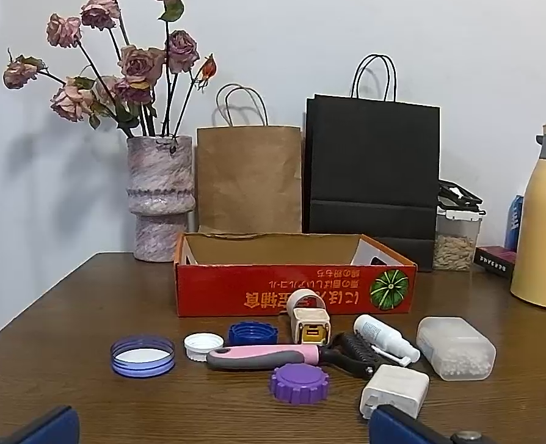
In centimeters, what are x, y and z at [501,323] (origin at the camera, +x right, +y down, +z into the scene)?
(34.4, 13.7, 60.7)

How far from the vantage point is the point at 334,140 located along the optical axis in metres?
0.849

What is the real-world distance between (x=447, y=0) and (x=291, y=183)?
58.1 centimetres

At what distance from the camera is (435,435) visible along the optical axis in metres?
0.103

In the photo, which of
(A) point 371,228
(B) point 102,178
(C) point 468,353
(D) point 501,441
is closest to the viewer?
(D) point 501,441

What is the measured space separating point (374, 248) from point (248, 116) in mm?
383

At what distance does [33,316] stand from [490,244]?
967 millimetres

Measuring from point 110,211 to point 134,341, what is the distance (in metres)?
0.553

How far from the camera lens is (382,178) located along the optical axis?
0.858 meters

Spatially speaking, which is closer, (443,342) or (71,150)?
(443,342)

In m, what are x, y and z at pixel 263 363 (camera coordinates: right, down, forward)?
(-0.008, 0.138, 0.434)

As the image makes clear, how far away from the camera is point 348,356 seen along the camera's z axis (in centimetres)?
46.2

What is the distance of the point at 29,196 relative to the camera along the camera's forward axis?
3.073 feet

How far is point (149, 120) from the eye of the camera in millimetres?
820

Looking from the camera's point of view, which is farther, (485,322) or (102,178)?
(102,178)

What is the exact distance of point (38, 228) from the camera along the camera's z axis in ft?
3.112

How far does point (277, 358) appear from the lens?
43.7cm

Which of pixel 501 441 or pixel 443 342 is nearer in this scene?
pixel 501 441

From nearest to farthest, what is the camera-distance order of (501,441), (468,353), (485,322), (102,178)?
(501,441) → (468,353) → (485,322) → (102,178)

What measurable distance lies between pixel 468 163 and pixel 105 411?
91.5 cm

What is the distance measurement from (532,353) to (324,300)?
11.43 inches

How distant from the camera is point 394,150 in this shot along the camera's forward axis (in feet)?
2.798

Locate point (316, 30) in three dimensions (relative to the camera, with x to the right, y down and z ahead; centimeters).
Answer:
(9.8, -41.1, 91.6)
